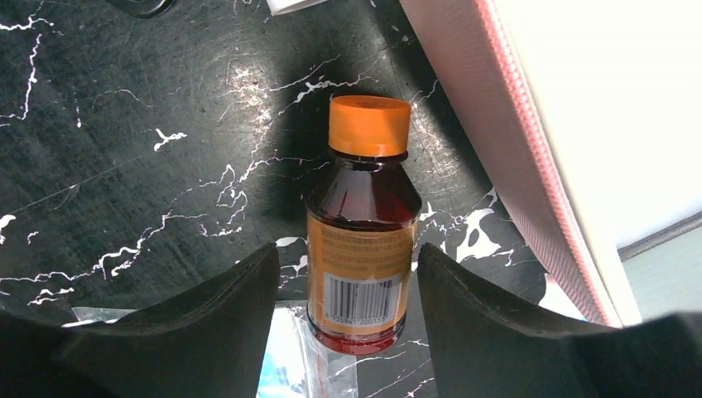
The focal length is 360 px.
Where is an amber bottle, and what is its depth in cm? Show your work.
Position in the image: (362, 208)
Edges: (307, 217), (415, 232)
Apparent size = √((415 - 307)² + (232 - 217)²) = 109 px
True size ≈ 3.8 cm
Depth = focal length · true size / apparent size = 360 · 3.8 / 109 = 12.6 cm
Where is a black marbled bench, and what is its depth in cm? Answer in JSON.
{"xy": [125, 124], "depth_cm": 15.0}
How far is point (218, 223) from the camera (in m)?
0.17
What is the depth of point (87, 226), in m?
0.17
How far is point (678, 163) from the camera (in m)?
0.15
